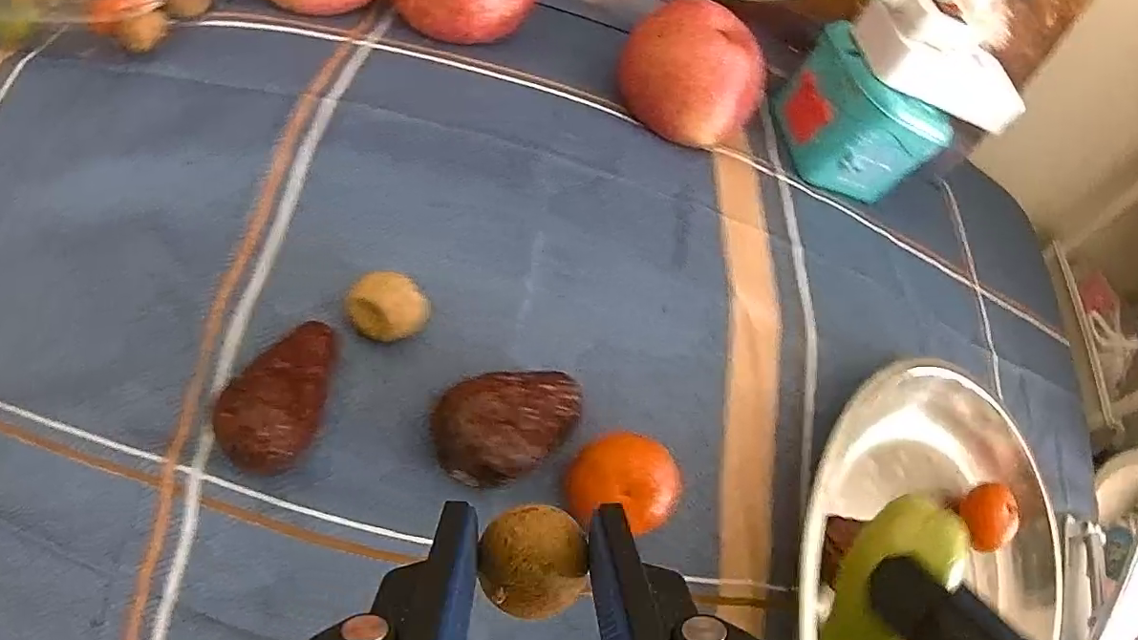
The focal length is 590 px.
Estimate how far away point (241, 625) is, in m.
0.152
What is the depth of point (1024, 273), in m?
0.371
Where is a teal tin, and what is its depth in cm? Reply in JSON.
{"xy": [861, 127], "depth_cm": 25.7}
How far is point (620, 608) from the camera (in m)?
0.079
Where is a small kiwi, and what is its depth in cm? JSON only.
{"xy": [388, 306], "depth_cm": 18.7}
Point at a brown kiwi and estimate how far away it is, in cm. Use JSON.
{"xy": [533, 562], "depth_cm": 10.8}
